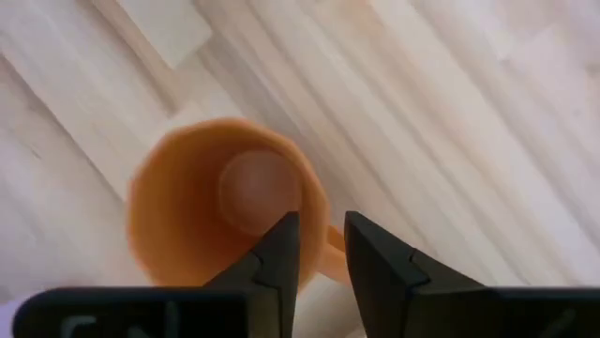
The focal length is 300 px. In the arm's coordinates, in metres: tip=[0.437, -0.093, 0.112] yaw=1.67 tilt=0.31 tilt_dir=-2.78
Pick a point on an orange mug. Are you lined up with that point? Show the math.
Orange mug: pixel (226, 175)
Where the gripper would land: (325, 187)
Offset right in the picture ≈ -0.073 m
Offset up in the picture ≈ 0.008 m
Picture right, in the arm's axes = (cos(yaw), sin(yaw)) = (cos(1.67), sin(1.67)) = (-0.099, 0.995)
Picture up, in the arm's axes = (-sin(yaw), cos(yaw)) = (-0.995, -0.099)
Move = offset right · picture right + offset up · picture up = -0.073 · (-0.099, 0.995) + 0.008 · (-0.995, -0.099) = (-0.001, -0.073) m
Target = tip + move = (0.437, -0.093) + (-0.001, -0.073) = (0.436, -0.166) m
Distance to move = √((-0.001)² + (-0.073)²) = 0.073 m
Lined up (within 0.02 m)? 0.073 ≥ 0.02, so no
